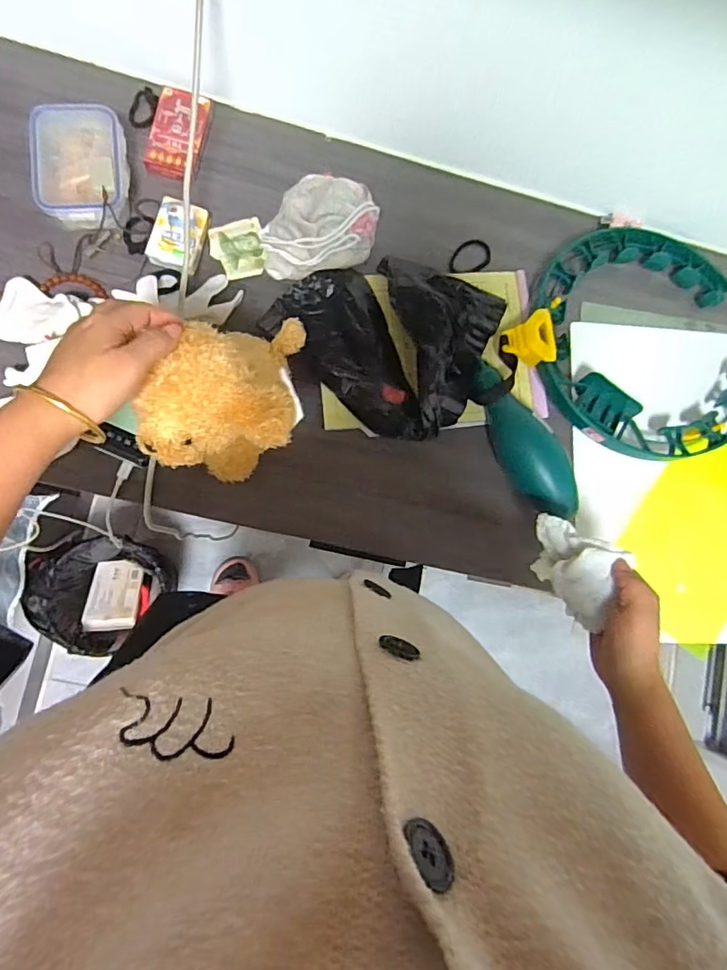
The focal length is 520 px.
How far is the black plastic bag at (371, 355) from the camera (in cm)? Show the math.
Edges: (262, 317), (467, 403)
Physical size ≈ 26.0 cm
Apparent size = sqrt((467 - 262)^2 + (403 - 317)^2) = 222 px
Depth = focal length * physical size / apparent size = 520 * 26.0 / 222 = 60.9 cm
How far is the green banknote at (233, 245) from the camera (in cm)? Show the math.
Edges: (236, 220), (236, 281)
Physical size ≈ 7.3 cm
Apparent size = 281 - 220 = 61 px
Depth = focal length * physical size / apparent size = 520 * 7.3 / 61 = 62.2 cm
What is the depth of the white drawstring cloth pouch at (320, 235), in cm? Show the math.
Edges: (262, 229), (376, 229)
Physical size ≈ 13.3 cm
Apparent size = 376 - 262 = 114 px
Depth = focal length * physical size / apparent size = 520 * 13.3 / 114 = 60.7 cm
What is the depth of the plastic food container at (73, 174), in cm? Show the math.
Edges: (79, 103), (79, 228)
Physical size ≈ 14.2 cm
Apparent size = 228 - 103 = 125 px
Depth = focal length * physical size / apparent size = 520 * 14.2 / 125 = 59.1 cm
